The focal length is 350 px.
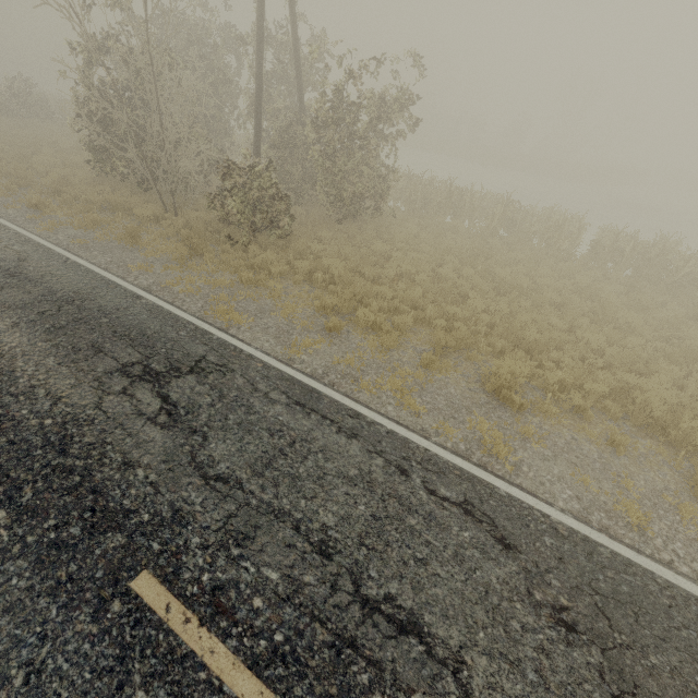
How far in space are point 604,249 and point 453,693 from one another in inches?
652

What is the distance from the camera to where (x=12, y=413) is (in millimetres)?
4938

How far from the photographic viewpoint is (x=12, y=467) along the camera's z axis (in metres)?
4.32

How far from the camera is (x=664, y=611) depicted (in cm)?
406

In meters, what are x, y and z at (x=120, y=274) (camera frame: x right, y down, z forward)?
(-5.87, -1.92, 8.96)

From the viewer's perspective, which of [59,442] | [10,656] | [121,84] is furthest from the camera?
[121,84]

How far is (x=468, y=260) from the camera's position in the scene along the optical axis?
12344 millimetres

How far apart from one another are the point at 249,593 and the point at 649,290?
1587cm

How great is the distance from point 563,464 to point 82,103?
18.1 m

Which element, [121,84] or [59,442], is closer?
[59,442]

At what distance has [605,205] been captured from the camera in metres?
29.1

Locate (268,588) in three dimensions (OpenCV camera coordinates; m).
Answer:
(-0.84, 2.51, 3.65)

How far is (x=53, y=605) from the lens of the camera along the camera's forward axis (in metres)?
3.31

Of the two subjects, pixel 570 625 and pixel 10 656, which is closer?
pixel 10 656

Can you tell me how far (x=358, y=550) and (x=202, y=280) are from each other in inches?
304

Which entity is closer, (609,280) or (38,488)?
(38,488)

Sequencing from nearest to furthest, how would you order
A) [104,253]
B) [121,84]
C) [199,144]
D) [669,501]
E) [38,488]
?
[38,488], [669,501], [104,253], [121,84], [199,144]

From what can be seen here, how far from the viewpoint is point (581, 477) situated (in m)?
5.72

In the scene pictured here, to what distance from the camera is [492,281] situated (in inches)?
478

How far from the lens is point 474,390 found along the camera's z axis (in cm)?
713

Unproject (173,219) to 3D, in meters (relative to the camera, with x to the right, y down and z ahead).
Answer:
(-6.01, -4.44, 11.98)

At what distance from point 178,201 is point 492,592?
1545 cm
